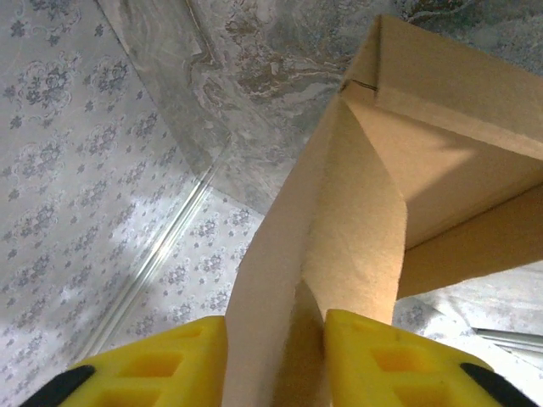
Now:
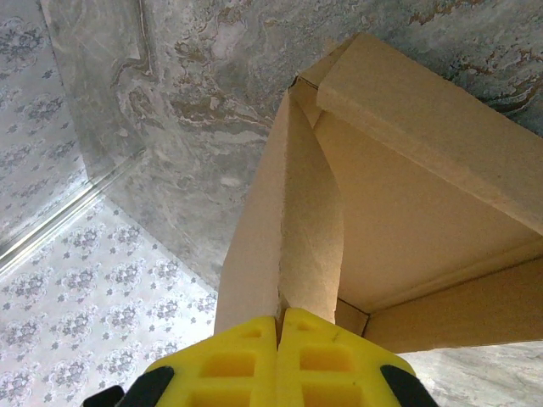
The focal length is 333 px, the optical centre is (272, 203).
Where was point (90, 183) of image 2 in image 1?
[197, 180]
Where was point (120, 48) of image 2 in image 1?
[184, 49]
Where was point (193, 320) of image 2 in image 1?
hidden
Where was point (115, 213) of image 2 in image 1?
[224, 200]
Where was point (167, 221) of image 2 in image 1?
[269, 196]
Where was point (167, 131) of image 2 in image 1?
[243, 110]
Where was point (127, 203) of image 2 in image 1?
[232, 190]
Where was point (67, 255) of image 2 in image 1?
[196, 245]
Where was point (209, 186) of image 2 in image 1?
[294, 150]
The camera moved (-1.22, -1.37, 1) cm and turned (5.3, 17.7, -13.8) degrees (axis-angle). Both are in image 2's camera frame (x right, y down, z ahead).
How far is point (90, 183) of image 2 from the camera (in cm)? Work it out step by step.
Same point in image 1: (197, 180)
Lens distortion: small
Corrected for the turn = (197, 180) rotated by (-5.3, -17.7, 13.8) degrees = (84, 177)
Disparity in x = 84 − 90 = -6 px, too small to triangulate
Depth ≈ 71.5 cm
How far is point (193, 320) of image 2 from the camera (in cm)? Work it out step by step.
Same point in image 1: hidden, so can't triangulate
Depth ≈ 73.2 cm
